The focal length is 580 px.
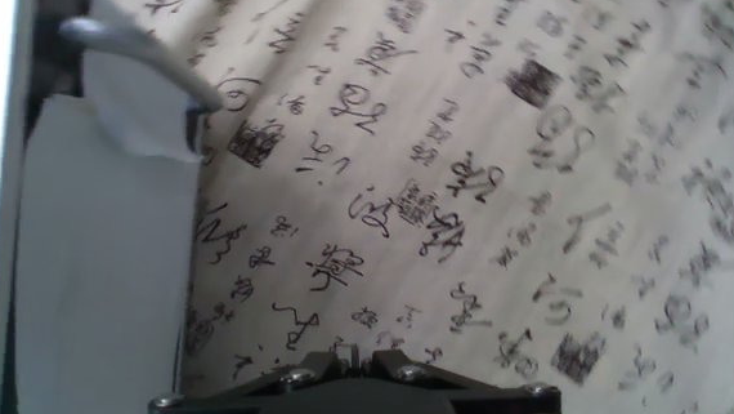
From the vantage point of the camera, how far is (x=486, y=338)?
1.546ft

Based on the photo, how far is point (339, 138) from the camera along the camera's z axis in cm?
47.6

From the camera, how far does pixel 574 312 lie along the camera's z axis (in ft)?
1.539

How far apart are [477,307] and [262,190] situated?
0.199 m

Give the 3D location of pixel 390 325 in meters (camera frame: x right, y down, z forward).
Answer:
(0.019, 0.096, 0.474)

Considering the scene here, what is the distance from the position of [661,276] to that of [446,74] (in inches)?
9.31

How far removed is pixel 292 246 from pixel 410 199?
0.104 metres

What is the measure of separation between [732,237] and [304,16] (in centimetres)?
38.8

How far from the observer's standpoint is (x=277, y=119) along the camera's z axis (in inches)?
18.75

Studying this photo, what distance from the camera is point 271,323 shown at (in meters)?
0.477

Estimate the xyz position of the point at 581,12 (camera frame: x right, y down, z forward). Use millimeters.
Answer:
(174, -158, 473)

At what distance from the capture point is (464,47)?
47.7cm

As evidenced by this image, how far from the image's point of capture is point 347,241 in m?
0.477

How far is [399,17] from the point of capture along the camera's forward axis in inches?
18.79

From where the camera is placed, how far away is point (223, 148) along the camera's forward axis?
478mm

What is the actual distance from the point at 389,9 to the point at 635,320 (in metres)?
0.319

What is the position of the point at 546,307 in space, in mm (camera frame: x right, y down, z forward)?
(144, 81, 470)

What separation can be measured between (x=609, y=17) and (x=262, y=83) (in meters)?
0.288
